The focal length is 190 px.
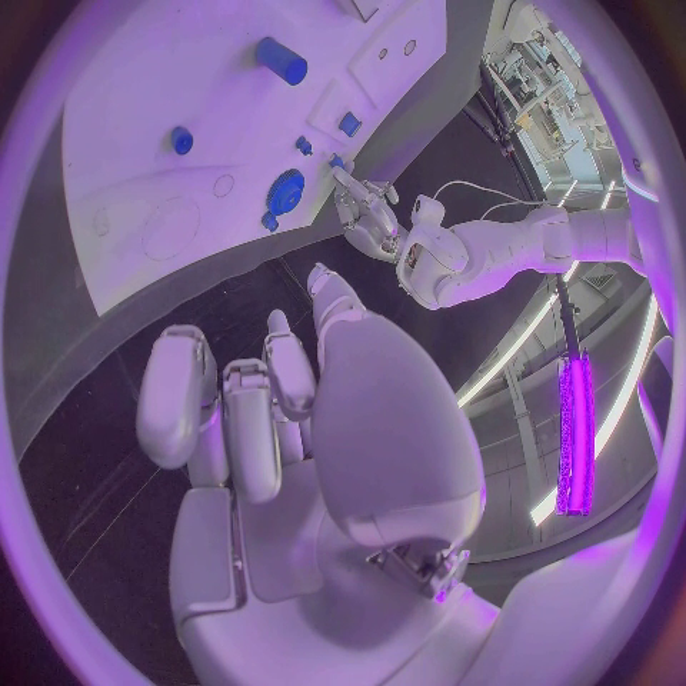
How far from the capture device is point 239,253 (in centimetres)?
27.8

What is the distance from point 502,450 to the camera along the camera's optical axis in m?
1.856

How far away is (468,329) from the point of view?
1045 millimetres

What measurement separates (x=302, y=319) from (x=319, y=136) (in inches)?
32.91

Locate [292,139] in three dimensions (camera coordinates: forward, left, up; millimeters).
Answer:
(173, 51, 188)

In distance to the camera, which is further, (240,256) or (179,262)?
(240,256)

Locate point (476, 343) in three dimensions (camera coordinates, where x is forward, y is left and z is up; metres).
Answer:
(1.065, -0.904, -0.002)

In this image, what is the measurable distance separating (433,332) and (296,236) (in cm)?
95.5

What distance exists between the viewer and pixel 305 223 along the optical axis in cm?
38.9

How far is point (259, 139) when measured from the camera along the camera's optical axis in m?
0.139

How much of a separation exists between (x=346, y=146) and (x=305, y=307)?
80.9 centimetres

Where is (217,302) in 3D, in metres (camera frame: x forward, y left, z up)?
(0.745, 0.517, 0.143)

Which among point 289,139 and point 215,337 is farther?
point 215,337

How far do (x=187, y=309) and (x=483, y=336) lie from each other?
161.0cm

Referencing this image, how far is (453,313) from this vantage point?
101.9 centimetres

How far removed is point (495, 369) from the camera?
1.838m

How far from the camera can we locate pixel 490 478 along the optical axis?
1860 mm

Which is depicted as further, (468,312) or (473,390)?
(473,390)

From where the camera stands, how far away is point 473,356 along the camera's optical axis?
1.092 m

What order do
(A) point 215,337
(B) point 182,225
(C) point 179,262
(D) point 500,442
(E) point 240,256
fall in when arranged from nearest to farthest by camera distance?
(B) point 182,225, (C) point 179,262, (E) point 240,256, (A) point 215,337, (D) point 500,442

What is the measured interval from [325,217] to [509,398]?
2.858 m

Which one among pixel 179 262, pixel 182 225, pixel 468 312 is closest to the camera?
pixel 182 225

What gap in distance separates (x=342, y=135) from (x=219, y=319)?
0.738m
